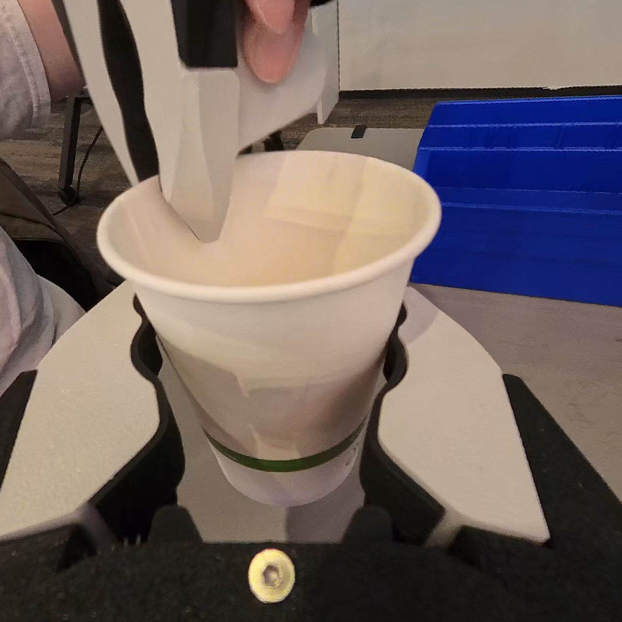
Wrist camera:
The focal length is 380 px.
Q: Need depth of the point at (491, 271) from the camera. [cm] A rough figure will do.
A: Around 37 centimeters.
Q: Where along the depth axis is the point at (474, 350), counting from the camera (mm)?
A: Close to 99 millimeters.
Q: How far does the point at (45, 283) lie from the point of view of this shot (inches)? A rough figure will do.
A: Approximately 18 inches.
